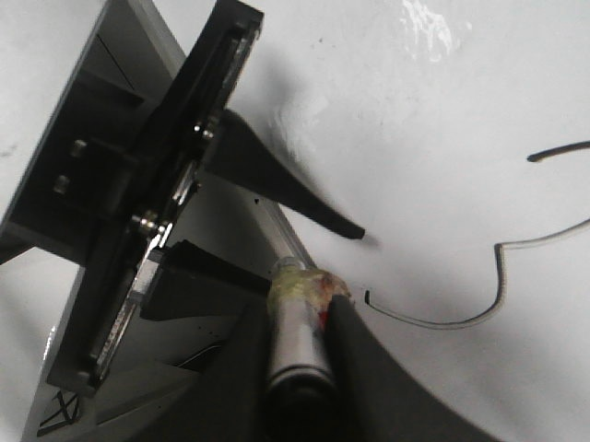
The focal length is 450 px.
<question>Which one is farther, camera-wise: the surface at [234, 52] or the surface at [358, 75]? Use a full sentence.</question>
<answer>As for the surface at [234, 52] and the surface at [358, 75], the farther away is the surface at [358, 75].</answer>
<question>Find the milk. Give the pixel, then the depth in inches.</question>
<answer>I can't spot any milk.</answer>
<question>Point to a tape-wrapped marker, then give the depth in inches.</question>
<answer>[295, 360], 3.4 in</answer>
